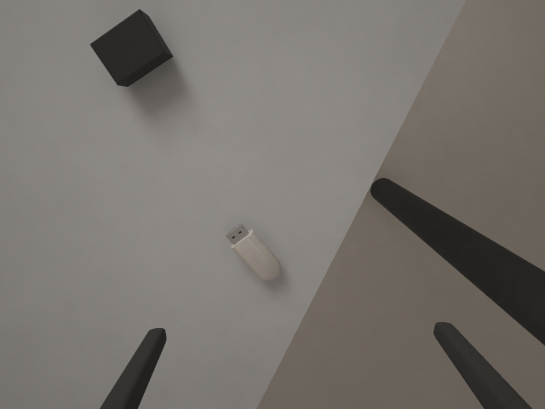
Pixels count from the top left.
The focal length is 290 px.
**Which is closer to the hand's fingertips, the block or the spot at pixel (80, 391)?**
The block

**how much sideways and how much vertical for the gripper to target the spot at pixel (6, 144)
I need it in inches. Roughly is fine. Say it as you would aloud.**
Seven inches left and two inches up

**Lateral shift needed to align the end effector with the spot at pixel (177, 147)? I need it in inches. Roughly is fine. Say it as you would aloud.**
Three inches left

